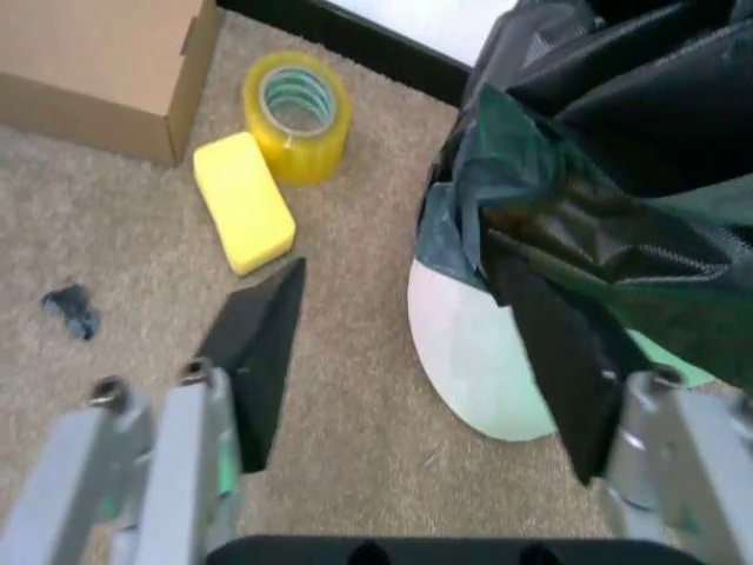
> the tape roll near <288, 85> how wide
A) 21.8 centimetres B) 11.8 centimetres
B
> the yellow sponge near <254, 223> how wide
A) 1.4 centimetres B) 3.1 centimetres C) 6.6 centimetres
C
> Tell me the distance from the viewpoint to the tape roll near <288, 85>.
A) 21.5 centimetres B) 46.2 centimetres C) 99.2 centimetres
B
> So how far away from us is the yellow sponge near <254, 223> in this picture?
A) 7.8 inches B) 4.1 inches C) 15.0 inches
C
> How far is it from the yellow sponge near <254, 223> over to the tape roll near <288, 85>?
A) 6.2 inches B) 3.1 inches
A
